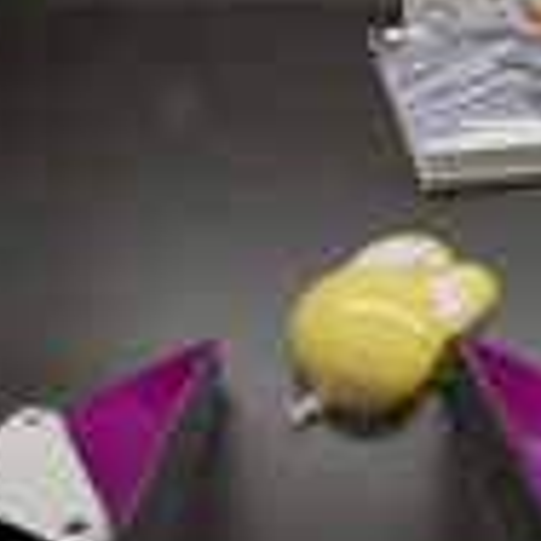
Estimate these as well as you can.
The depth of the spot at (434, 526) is 16.1 cm.
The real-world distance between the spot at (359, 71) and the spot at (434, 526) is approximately 35.6 cm.
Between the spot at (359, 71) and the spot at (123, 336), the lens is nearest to the spot at (123, 336).
